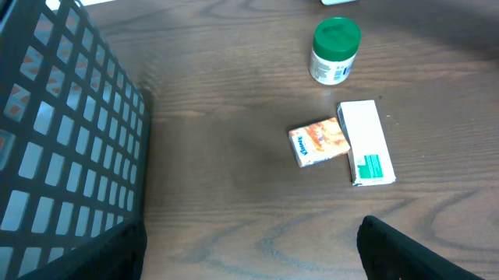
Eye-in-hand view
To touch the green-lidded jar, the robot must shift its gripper 12.6 centimetres to the right, 4.9 centimetres up and 32.4 centimetres forward.
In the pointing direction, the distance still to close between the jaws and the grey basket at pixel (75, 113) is 15.3 centimetres.
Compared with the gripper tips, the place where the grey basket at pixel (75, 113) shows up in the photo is higher.
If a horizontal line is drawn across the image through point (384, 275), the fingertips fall above it.
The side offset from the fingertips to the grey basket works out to 16.6 centimetres to the left.
